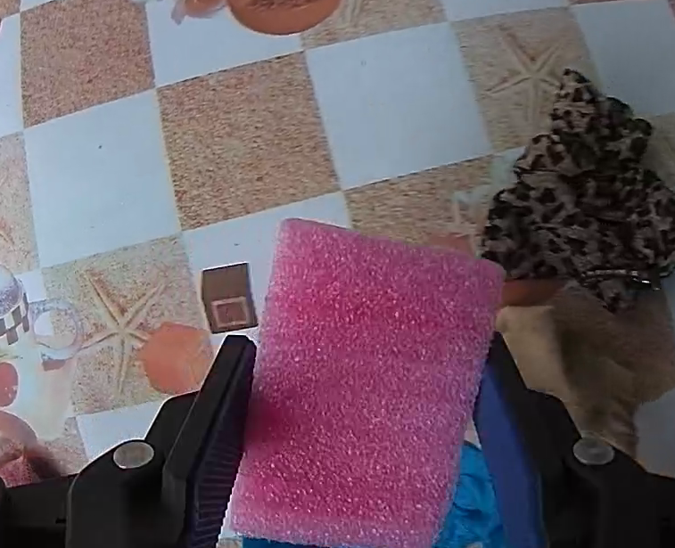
Comparing the spot at (x=320, y=351) and the spot at (x=120, y=527), the smaller distance from the camera belongs to the spot at (x=120, y=527).
The distance of the spot at (x=204, y=387) from the pink sponge at (x=366, y=388) is about 1.2 in.
Looking through the camera, the spot at (x=36, y=365) is about 8.1 in away.
From the lens, the pink sponge at (x=366, y=388) is about 4.1 in away.
The distance between the lens and the spot at (x=312, y=478) is 4.2 in.
